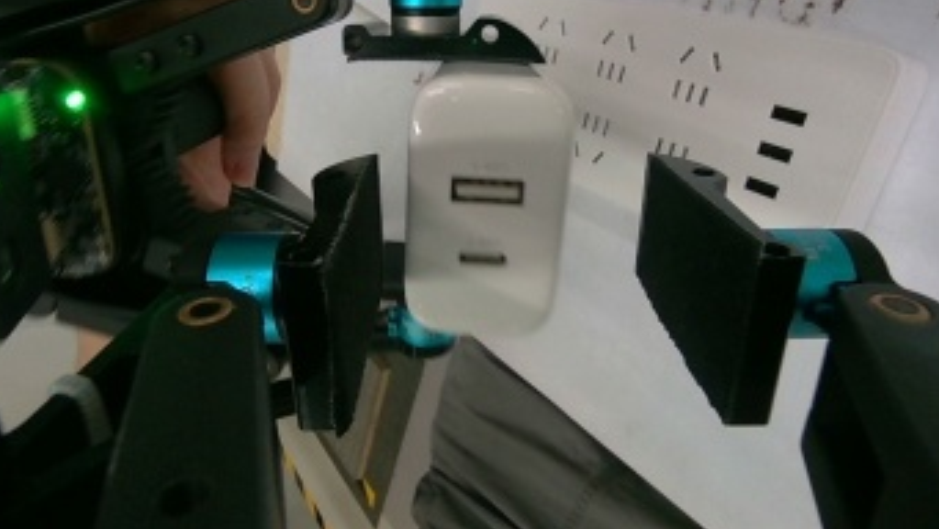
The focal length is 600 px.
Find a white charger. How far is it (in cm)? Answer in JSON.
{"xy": [491, 125], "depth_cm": 12.5}
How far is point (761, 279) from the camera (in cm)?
7.5
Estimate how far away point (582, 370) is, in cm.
32.8
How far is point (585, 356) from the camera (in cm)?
32.7
